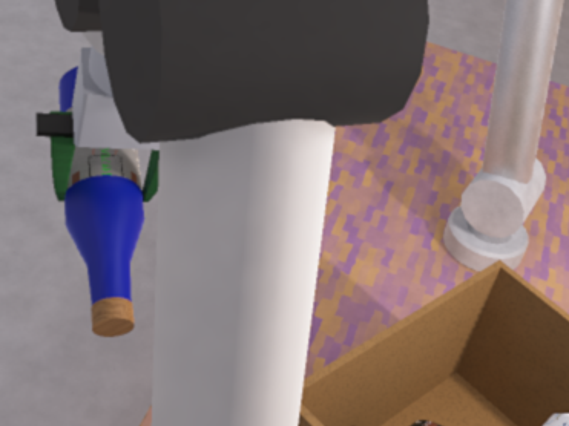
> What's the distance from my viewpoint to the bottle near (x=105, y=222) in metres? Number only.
0.723
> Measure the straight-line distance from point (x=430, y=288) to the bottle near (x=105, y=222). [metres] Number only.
0.540
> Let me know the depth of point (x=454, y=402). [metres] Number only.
1.019
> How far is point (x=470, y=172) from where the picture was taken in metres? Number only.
1.354
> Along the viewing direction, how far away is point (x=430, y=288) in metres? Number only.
1.154
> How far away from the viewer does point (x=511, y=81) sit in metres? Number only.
1.049
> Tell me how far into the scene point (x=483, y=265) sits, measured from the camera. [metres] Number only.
1.179
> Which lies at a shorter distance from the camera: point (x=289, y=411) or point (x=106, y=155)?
point (x=289, y=411)
